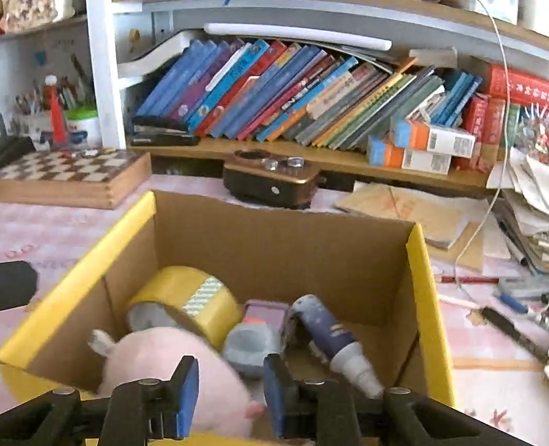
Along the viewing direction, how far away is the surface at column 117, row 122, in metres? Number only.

0.643

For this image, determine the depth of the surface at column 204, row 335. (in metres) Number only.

0.258

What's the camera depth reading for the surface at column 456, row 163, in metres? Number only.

0.651

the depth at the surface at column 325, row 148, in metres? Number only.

0.711

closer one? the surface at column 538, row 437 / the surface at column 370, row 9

surface at column 538, row 437

